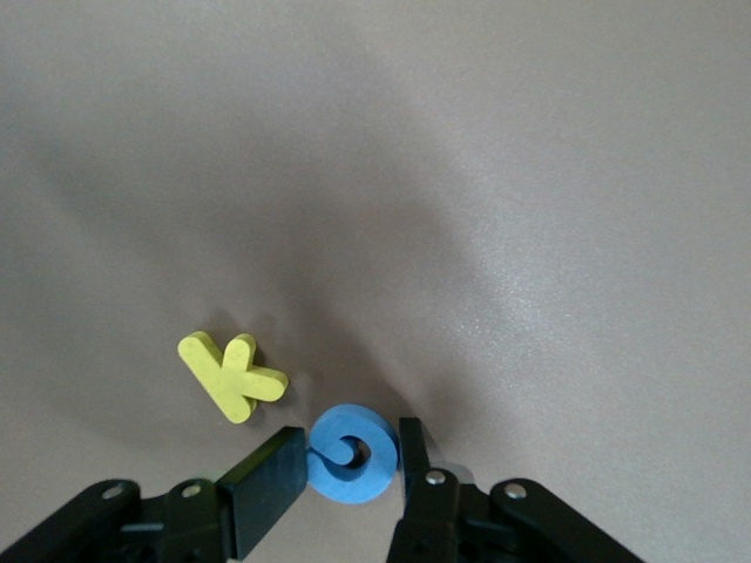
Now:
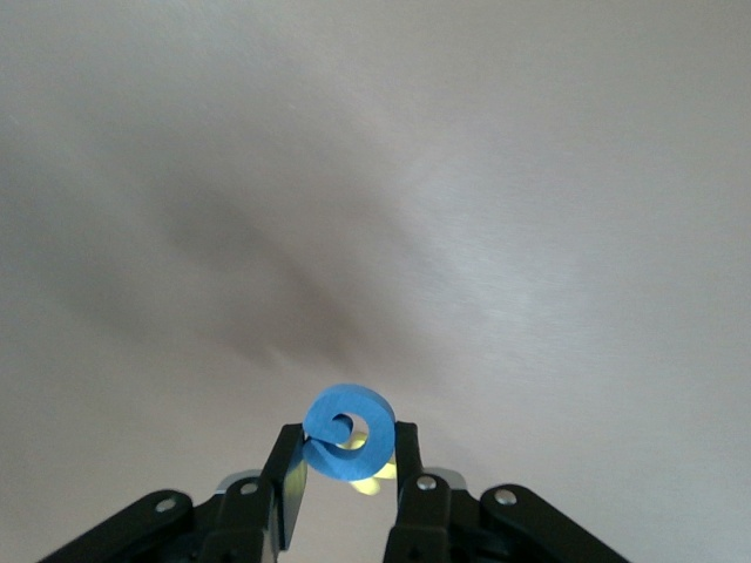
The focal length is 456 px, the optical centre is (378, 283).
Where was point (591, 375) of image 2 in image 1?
[600, 279]
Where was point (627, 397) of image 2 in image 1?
[650, 317]
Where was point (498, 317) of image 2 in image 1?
[464, 172]
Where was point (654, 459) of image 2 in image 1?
[682, 419]
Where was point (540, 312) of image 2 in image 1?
[529, 171]
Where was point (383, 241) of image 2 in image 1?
[300, 37]
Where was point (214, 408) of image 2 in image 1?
[30, 276]
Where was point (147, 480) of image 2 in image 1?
out of view
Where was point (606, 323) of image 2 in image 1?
[628, 198]
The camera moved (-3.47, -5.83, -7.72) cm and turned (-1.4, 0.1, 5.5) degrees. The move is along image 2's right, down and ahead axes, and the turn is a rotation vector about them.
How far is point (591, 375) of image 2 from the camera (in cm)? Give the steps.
Match in image 1: (600, 279)
Lens distortion: small
With the camera's turn undone = (600, 279) rotated by (1.4, -0.1, -5.5) degrees = (597, 247)
Parallax in y = 247 - 375 = -128 px
Pixels from centre = 247 - 283 = -36 px
Depth = (focal length * move down - pixels from centre * move ahead) / parallax = (456 * (-5.83) - (-36) * (-7.72)) / (-128) = (-2658.48 - 277.92) / (-128) = -2936.4 / (-128) = 22.9 cm
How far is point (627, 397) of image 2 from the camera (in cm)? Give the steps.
Match in image 1: (650, 317)
Lens distortion: small
With the camera's turn undone = (650, 317) rotated by (1.4, -0.1, -5.5) degrees = (650, 280)
Parallax in y = 280 - 397 = -117 px
Pixels from centre = 280 - 283 = -3 px
Depth = (focal length * move down - pixels from centre * move ahead) / parallax = (456 * (-5.83) - (-3) * (-7.72)) / (-117) = (-2658.48 - 23.16) / (-117) = -2681.64 / (-117) = 22.9 cm
